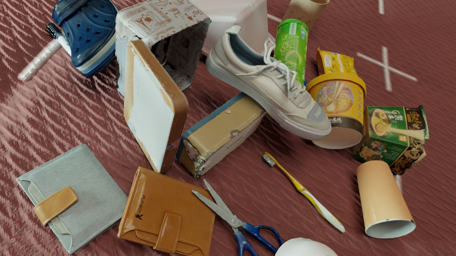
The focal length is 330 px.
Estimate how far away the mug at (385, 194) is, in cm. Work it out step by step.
Opposite edges: (378, 160), (390, 238)
Real span across the view: about 14.1 cm
Apparent span = sqrt((390 - 378)^2 + (238 - 160)^2) = 79 px
Distance from the camera = focal length * real span / apparent span = 330 * 14.1 / 79 = 58.9 cm
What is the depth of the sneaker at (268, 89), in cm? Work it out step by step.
Opposite edges: (215, 43), (331, 130)
Real span across the view: about 23.6 cm
Apparent span = sqrt((331 - 215)^2 + (130 - 43)^2) = 145 px
Distance from the camera = focal length * real span / apparent span = 330 * 23.6 / 145 = 53.7 cm
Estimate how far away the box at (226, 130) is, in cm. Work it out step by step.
Opposite edges: (180, 163), (256, 102)
Real span across the view: about 16.6 cm
Apparent span = sqrt((256 - 180)^2 + (163 - 102)^2) = 97 px
Distance from the camera = focal length * real span / apparent span = 330 * 16.6 / 97 = 56.5 cm
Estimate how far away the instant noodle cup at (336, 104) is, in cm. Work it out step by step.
Opposite edges: (336, 72), (336, 149)
Real span across the view: about 15.2 cm
Apparent span = 149 - 72 = 77 px
Distance from the camera = focal length * real span / apparent span = 330 * 15.2 / 77 = 65.1 cm
